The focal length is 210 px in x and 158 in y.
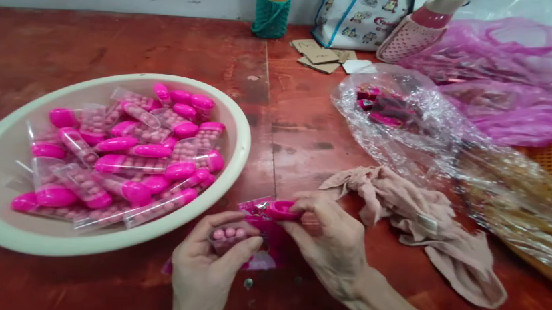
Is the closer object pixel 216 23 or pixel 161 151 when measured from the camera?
pixel 161 151

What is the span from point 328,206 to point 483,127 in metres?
0.34

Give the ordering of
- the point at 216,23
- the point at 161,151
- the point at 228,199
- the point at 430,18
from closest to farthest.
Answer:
1. the point at 161,151
2. the point at 228,199
3. the point at 430,18
4. the point at 216,23

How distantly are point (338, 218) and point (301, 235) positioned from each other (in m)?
0.05

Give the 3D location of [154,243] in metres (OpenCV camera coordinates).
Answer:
(-0.149, 0.141, 0.275)

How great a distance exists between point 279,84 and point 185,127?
10.33 inches

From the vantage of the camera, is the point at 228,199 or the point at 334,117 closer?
the point at 228,199

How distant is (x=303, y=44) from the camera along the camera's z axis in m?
0.53

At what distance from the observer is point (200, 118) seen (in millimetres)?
328

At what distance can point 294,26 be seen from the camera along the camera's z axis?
0.59m

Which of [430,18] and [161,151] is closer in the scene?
[161,151]

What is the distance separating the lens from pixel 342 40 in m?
0.52

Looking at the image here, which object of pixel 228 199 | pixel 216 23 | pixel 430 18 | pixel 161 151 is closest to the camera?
pixel 161 151

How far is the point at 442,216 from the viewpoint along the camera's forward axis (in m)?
0.30

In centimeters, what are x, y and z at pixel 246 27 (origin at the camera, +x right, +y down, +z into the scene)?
(-8.7, -50.9, 55.1)

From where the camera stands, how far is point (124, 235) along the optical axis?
0.20 m

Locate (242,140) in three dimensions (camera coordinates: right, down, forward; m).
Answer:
(-0.042, -0.026, 0.259)

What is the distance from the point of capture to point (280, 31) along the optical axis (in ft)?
1.69

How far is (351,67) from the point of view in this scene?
0.50 metres

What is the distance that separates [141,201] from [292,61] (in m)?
0.50

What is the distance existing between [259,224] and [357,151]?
23.1cm

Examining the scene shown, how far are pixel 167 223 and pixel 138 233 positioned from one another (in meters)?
0.03

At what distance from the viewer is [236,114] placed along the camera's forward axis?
0.910 feet
